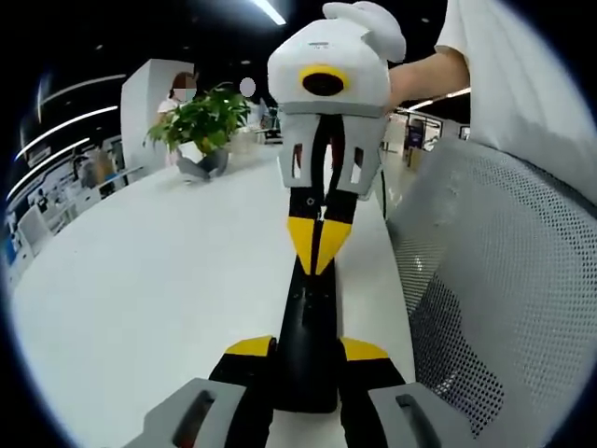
Which is nearer to the camera, would you say: the long black remote control located at (308, 317) or point (266, 350)?
point (266, 350)

Say which is more distant from the camera: point (365, 257) or the potted green plant located at (201, 121).
the potted green plant located at (201, 121)

Along the viewing direction, how far away is point (147, 190)?
492 mm

Which would the camera see as farther away: point (432, 193) or point (255, 180)?
point (255, 180)

What's the distance to point (318, 204) from the camera position?
144 mm

Give me the range from the camera to point (417, 137).
4537 mm

